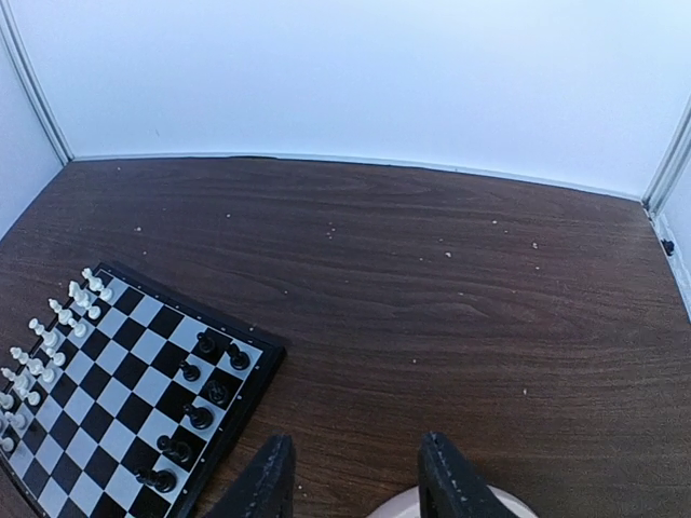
1. What is the current distance between the fingertips and the small square chessboard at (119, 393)? Report lengths in cm. Leave out the unit.
30.1
2. fingertips—the tiny white chessmen at (49, 337) distance? Report lengths in cm. Leave out the unit.
40.6
3. What's the sideways correction so the jaws line up with the black pawn at (200, 416)? Report lengths in cm. Leave out the unit. Count right as positive.
-12.4
4. would 20 centimetres of forward travel leave the gripper short of the black pawn at (200, 416)
Return a boolean.
false
